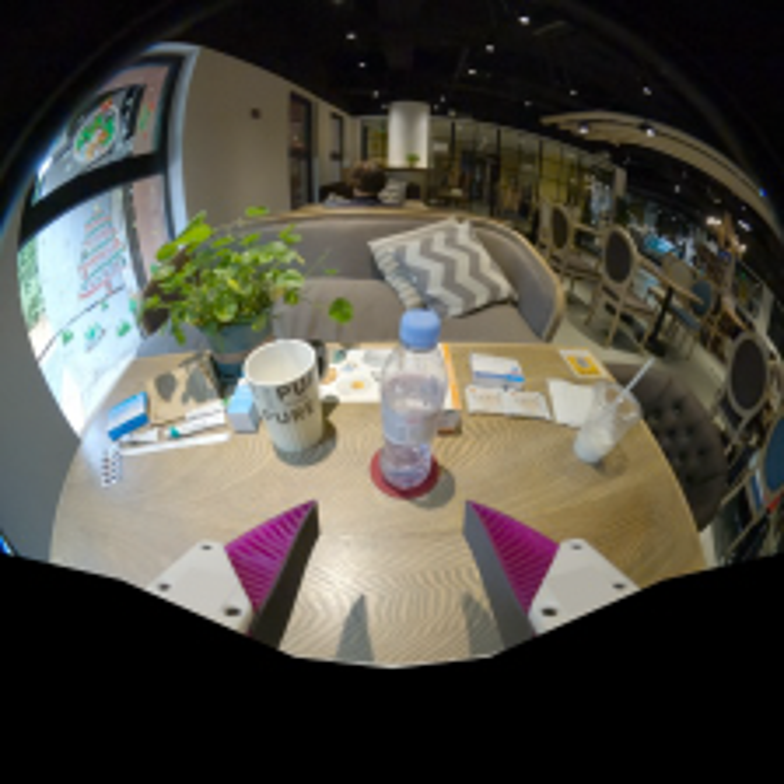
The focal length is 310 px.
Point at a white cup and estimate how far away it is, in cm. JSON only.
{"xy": [285, 407], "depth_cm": 33.6}
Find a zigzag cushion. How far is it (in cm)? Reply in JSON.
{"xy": [449, 267], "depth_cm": 113.3}
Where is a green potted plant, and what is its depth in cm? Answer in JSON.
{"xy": [225, 285], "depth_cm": 38.7}
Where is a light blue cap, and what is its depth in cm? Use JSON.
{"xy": [418, 327], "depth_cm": 22.7}
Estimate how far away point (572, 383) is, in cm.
54.2
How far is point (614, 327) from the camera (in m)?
1.953
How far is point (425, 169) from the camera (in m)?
3.522
